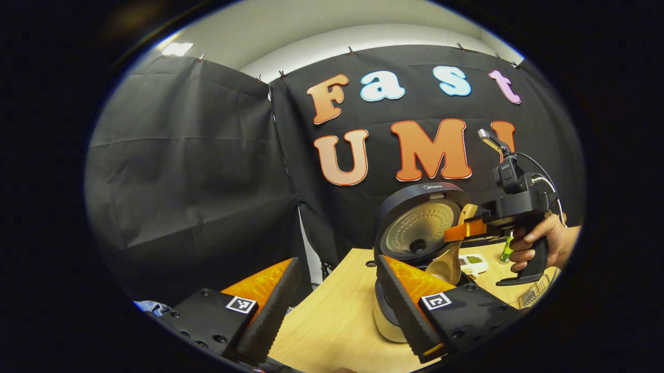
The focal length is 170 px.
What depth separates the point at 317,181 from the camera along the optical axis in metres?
1.03

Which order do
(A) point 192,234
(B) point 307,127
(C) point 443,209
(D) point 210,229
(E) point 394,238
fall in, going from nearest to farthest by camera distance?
(C) point 443,209, (E) point 394,238, (A) point 192,234, (D) point 210,229, (B) point 307,127

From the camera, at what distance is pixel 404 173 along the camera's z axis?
0.72 meters

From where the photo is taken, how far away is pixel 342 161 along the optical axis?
0.88 meters

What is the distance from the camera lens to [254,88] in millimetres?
868

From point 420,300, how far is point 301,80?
1.28 m

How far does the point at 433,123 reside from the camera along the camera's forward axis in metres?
0.62

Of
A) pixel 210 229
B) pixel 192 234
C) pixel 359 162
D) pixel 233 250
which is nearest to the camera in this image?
pixel 192 234

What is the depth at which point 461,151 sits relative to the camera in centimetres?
57.5

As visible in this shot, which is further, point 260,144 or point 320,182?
point 320,182

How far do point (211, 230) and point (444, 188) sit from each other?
76.5 cm

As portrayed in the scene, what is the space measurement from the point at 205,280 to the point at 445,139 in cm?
123.7

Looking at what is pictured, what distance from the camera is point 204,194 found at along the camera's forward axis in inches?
20.81

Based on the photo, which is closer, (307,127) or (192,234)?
(192,234)

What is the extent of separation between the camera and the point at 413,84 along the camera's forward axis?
623mm

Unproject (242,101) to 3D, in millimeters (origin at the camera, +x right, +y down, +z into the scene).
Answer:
(-528, -572, 769)

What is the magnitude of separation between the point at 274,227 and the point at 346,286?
1.787 ft

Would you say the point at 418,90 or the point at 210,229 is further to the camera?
the point at 418,90

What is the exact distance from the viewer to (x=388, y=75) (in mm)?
672

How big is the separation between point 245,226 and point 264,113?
2.640 feet

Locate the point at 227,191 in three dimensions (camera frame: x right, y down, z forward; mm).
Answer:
(-461, 23, 640)

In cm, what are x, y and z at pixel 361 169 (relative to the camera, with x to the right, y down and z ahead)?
(14.9, -9.5, 83.0)

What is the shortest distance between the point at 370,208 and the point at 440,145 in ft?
1.66
